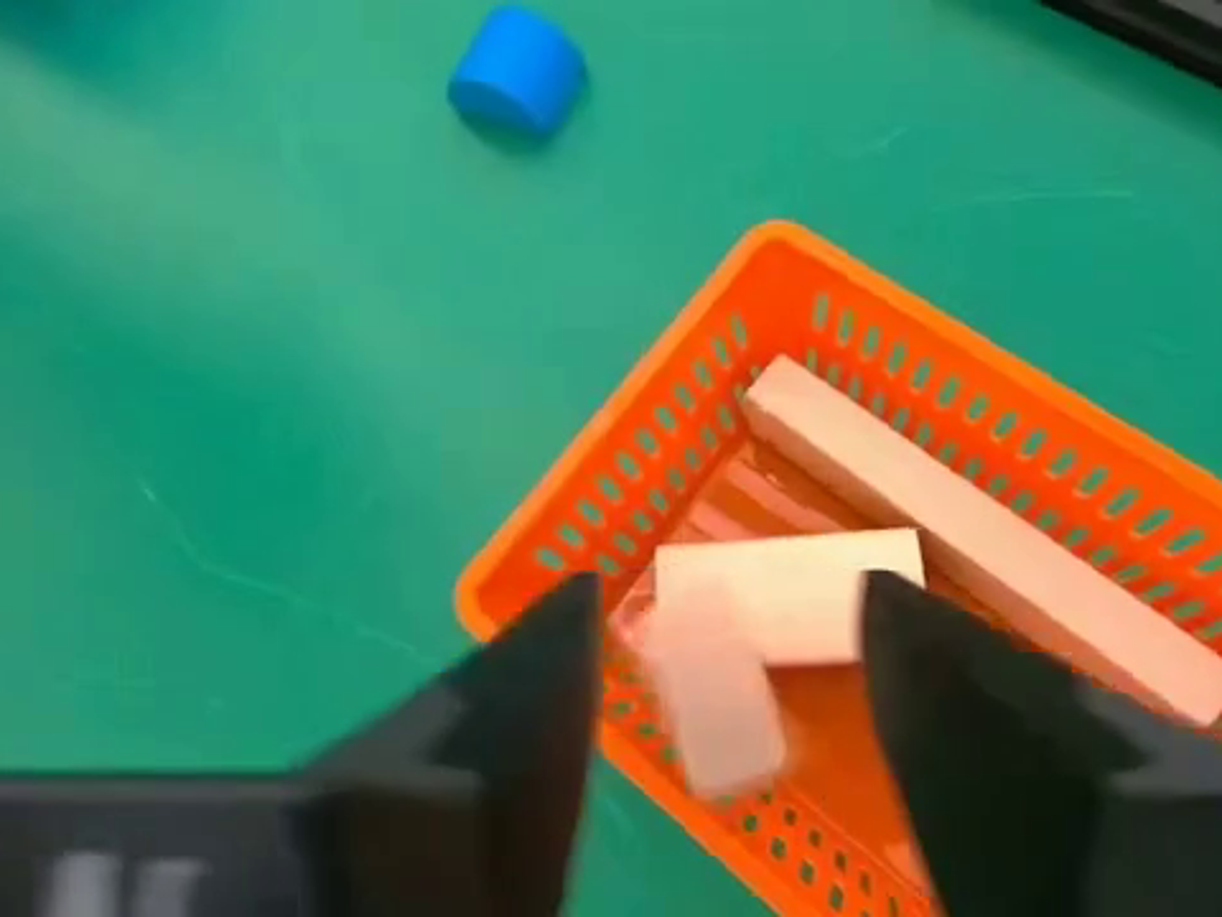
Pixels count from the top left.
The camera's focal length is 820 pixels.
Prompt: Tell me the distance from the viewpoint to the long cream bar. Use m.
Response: Roughly 0.178 m.

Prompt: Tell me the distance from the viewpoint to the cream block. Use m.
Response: Roughly 0.181 m.

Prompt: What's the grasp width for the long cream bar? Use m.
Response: Roughly 0.020 m.

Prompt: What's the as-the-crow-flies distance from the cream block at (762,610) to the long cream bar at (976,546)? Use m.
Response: Roughly 0.048 m.

